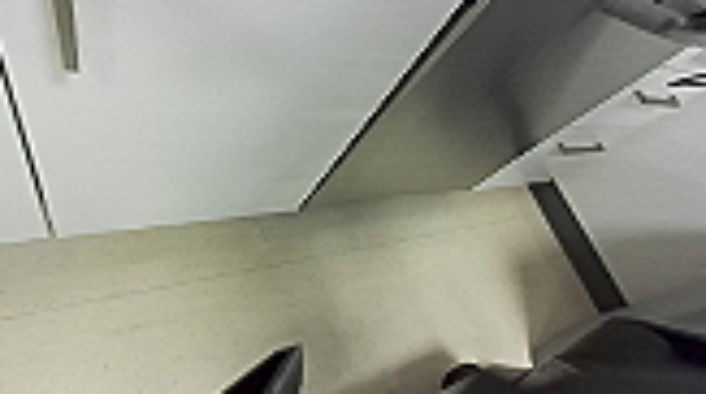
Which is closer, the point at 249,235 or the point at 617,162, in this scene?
the point at 249,235

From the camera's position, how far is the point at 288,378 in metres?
0.111

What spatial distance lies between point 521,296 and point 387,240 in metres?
0.527

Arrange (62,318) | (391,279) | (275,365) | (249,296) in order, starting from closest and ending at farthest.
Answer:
(275,365)
(62,318)
(249,296)
(391,279)

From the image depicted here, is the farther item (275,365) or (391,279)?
(391,279)

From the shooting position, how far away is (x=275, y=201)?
863mm

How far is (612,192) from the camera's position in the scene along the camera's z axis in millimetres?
1359

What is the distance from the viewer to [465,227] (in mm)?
1353

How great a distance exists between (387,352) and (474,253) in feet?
1.630

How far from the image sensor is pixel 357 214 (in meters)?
1.156

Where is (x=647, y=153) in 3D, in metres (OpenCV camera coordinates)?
(0.950, -0.140, 1.259)

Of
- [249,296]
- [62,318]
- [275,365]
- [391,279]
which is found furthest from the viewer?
[391,279]

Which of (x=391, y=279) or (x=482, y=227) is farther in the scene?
(x=482, y=227)

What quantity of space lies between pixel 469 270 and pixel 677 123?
0.771m

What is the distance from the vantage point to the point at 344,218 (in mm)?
1124

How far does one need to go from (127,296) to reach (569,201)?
146.1 centimetres

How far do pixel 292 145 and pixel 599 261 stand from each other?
1.299 metres

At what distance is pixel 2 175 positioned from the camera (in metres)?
0.524

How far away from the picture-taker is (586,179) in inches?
55.98

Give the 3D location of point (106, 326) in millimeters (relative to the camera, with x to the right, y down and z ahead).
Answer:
(-468, 247, 748)

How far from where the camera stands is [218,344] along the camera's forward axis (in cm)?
81.7

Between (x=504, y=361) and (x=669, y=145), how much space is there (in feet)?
2.761

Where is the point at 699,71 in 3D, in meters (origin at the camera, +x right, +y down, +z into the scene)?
(0.855, -0.311, 0.961)
